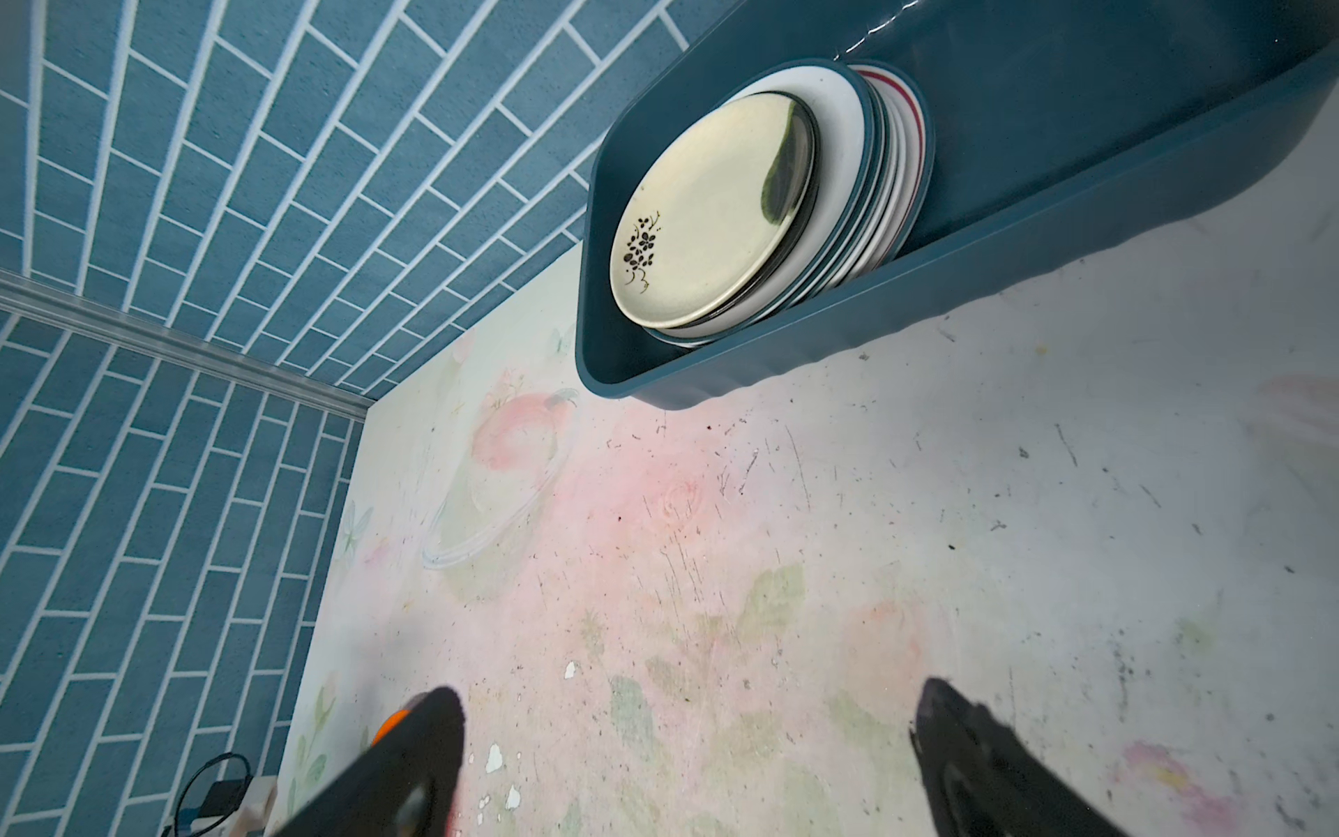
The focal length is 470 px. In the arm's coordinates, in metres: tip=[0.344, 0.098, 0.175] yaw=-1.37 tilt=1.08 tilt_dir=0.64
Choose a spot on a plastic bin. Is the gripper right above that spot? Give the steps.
Plastic bin: at (1113, 114)
Where the gripper would land: (906, 693)
Gap right in the image ≈ 0.145 m
Gap up in the image ≈ 0.229 m
Image right, in the arm's axes = (cos(yaw), sin(yaw)) = (cos(-1.37), sin(-1.37)) = (0.199, -0.980)
Image up, in the arm's axes = (-sin(yaw), cos(yaw)) = (0.980, 0.199)
Move = gap right × image right + gap up × image up = 0.145 × (0.199, -0.980) + 0.229 × (0.980, 0.199) = (0.253, -0.097) m
Goal = tip + move = (0.344, 0.098) + (0.253, -0.097) = (0.597, 0.001) m
Distance to move = √(0.253² + (-0.097)²) = 0.271 m
Lined up (within 0.02 m)? 0.271 ≥ 0.02, so no
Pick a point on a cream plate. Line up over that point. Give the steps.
Cream plate: at (713, 204)
Where the gripper would land: (906, 693)
Gap right in the image ≈ -0.046 m
Gap up in the image ≈ 0.269 m
Image right, in the arm's axes = (cos(yaw), sin(yaw)) = (cos(-1.37), sin(-1.37)) = (0.199, -0.980)
Image up, in the arm's axes = (-sin(yaw), cos(yaw)) = (0.980, 0.199)
Move = gap right × image right + gap up × image up = -0.046 × (0.199, -0.980) + 0.269 × (0.980, 0.199) = (0.254, 0.099) m
Goal = tip + move = (0.344, 0.098) + (0.254, 0.099) = (0.598, 0.197) m
Distance to move = √(0.254² + 0.099²) = 0.273 m
Lined up before the move (within 0.02 m)? 0.273 ≥ 0.02, so no
